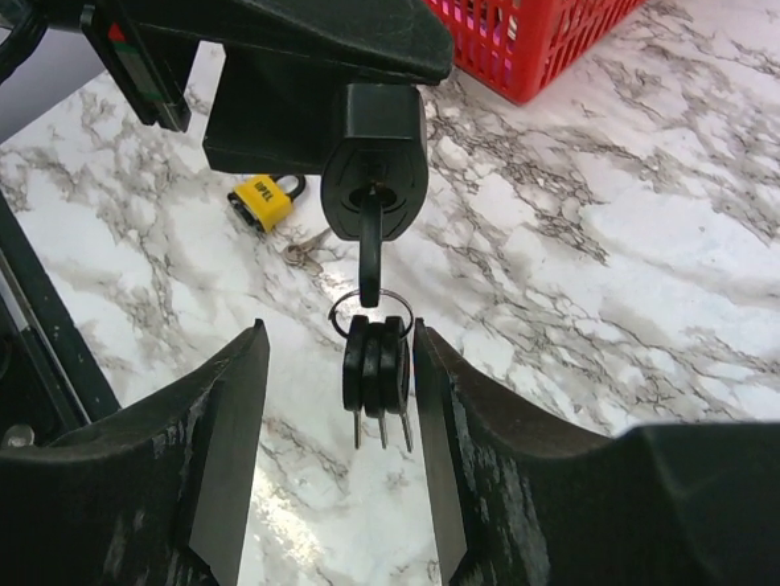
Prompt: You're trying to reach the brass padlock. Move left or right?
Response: Left!

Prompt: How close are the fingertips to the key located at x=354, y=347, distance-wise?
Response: About 0.6 cm straight-line.

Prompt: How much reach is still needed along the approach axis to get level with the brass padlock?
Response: Something like 26.3 cm.

